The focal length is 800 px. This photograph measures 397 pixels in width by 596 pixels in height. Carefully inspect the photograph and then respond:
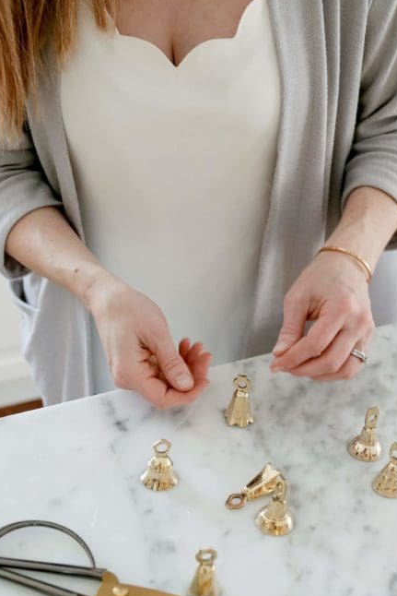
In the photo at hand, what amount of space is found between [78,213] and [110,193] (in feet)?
0.16

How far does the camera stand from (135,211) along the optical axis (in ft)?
3.60

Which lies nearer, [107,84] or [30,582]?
[30,582]

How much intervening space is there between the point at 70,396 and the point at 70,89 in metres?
0.48

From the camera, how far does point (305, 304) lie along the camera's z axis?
36.2 inches

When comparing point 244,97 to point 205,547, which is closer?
point 205,547

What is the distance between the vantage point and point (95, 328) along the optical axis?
1.22 m

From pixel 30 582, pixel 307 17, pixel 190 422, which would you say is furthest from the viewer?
pixel 307 17

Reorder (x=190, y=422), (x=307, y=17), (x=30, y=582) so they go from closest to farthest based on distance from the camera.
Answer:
(x=30, y=582), (x=190, y=422), (x=307, y=17)

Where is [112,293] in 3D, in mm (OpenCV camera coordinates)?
(-96, -4, 902)

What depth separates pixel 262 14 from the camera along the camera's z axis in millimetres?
976

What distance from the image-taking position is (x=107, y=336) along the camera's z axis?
0.88m

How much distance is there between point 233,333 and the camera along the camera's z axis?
1.22 metres

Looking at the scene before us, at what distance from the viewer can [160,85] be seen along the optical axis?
1.00 m

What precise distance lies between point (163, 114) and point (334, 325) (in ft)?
1.15

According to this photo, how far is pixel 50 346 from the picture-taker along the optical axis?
1193 mm

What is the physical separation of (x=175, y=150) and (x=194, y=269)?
0.19 meters

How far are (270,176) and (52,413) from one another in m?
0.46

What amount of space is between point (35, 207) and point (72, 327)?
0.20m

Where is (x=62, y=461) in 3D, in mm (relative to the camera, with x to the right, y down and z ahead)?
(-130, 156, 759)

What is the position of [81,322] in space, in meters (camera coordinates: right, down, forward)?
(-0.17, 0.04, 1.16)

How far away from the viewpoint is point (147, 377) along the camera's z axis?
0.82 m

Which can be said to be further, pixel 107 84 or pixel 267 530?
pixel 107 84
